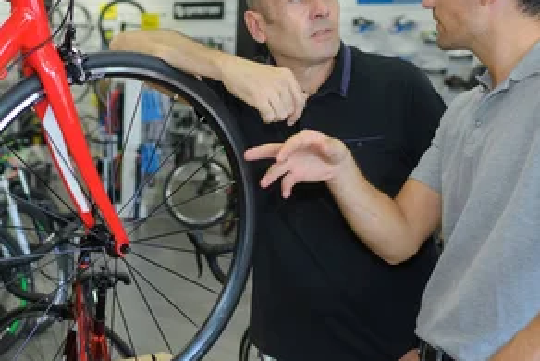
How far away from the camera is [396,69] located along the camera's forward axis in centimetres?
242

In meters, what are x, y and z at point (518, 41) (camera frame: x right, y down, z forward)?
(0.44, -0.25, 1.86)

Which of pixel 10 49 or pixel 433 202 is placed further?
pixel 433 202

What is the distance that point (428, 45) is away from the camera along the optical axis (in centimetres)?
1055

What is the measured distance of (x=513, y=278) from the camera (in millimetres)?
1739

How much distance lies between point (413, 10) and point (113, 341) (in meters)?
7.99

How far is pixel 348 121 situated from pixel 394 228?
0.35 meters

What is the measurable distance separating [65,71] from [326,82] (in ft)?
2.58

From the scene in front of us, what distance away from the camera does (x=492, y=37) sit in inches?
73.7

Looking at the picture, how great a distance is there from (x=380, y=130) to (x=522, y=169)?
2.16 feet

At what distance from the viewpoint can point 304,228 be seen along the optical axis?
233 cm

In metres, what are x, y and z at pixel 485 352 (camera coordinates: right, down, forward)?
(0.37, 0.29, 1.78)

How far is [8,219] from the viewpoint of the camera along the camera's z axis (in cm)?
588

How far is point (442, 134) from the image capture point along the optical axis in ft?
6.78

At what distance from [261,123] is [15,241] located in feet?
10.4

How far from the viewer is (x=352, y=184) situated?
1987mm

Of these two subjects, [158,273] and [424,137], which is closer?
[424,137]

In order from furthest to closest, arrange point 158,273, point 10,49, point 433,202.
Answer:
point 158,273 → point 433,202 → point 10,49

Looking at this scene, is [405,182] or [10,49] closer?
[10,49]

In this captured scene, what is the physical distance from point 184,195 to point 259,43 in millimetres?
7686

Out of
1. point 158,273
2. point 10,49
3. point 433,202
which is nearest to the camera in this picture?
point 10,49

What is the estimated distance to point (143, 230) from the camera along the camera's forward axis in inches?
328

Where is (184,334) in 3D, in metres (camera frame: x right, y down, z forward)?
(-0.47, 0.84, 5.56)
